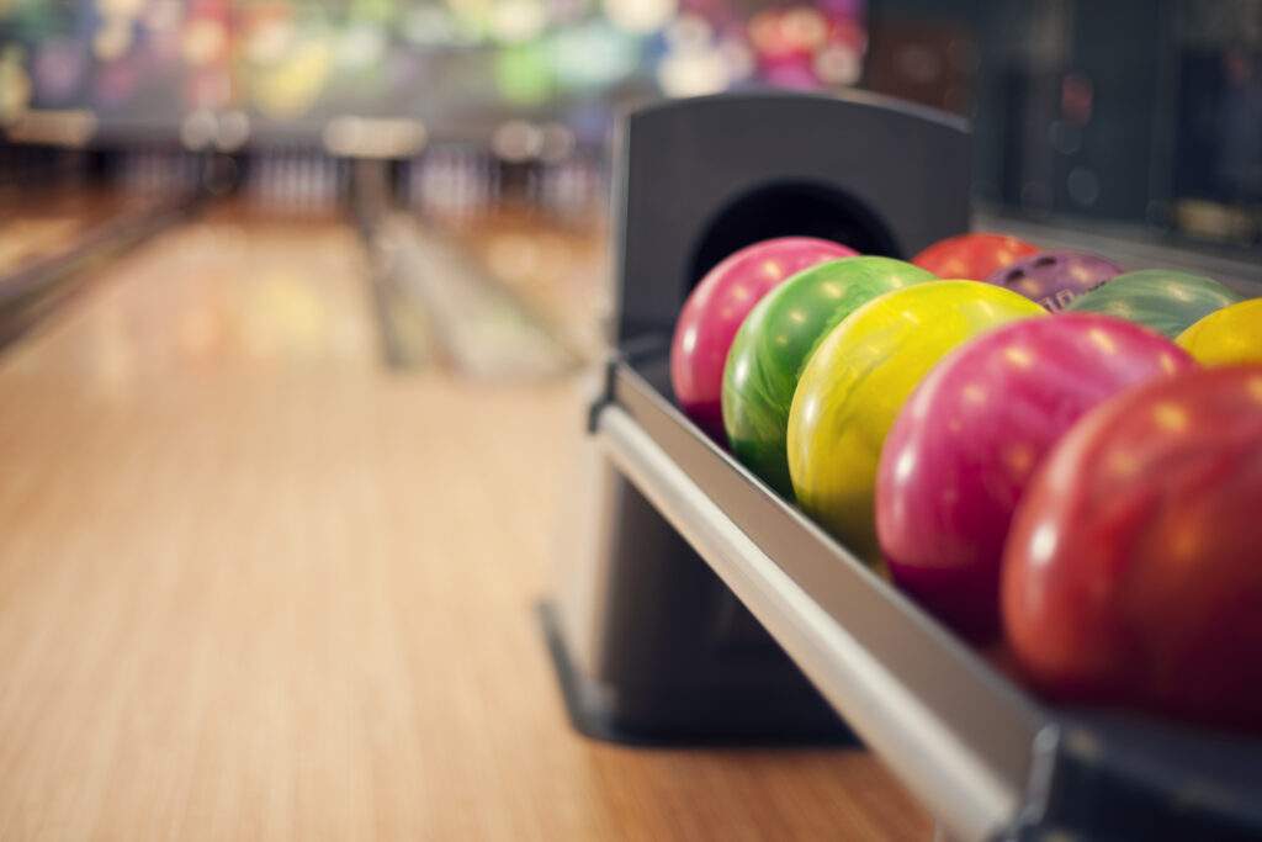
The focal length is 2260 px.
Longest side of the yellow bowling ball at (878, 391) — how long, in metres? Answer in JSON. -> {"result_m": 0.215}
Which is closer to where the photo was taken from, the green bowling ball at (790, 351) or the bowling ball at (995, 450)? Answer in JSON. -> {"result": "bowling ball"}
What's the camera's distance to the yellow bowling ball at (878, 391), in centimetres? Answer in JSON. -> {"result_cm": 176.6}
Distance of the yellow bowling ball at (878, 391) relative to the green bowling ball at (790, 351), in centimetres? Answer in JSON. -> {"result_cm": 22.5}
